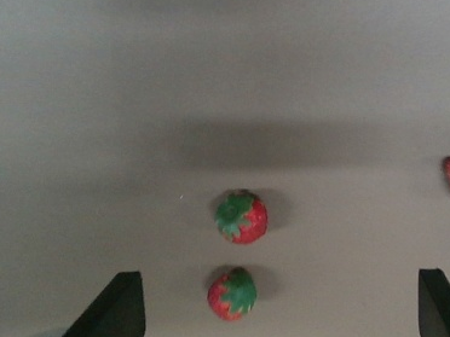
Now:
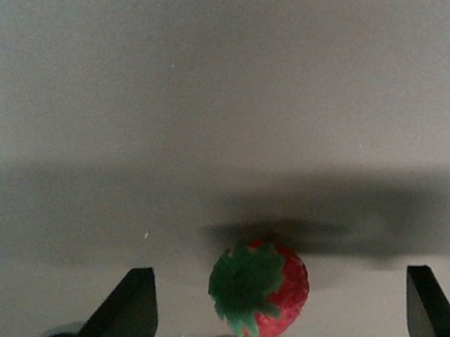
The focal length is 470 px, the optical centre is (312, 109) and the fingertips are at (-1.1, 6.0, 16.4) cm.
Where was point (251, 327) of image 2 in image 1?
[236, 232]
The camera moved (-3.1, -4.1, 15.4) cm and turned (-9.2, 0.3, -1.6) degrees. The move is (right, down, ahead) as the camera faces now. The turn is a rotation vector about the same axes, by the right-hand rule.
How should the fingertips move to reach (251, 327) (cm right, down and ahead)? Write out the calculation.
Match in image 1: (236, 232)
Lens distortion: small
With the camera's turn undone = (236, 232) rotated by (9.2, -0.3, 1.6) degrees = (233, 152)
Shift in y = 152 - 327 = -175 px
Pixels from centre = 152 - 109 = 43 px
Depth = (focal length * move down - pixels from centre * move ahead) / shift = (470 * (-4.1) - 43 * 15.4) / (-175) = (-1927 - 662.2) / (-175) = -2589.2 / (-175) = 14.8 cm
Right of the camera ~ -2.0 cm
Down from the camera ~ 7.0 cm
From the fingertips = (right, down, depth) - fingertips = (-2.0, 7.0, 14.8) - (-1.1, 6.0, 16.4) = (-0.9, 1.0, -1.6) cm
Between the fingers? yes
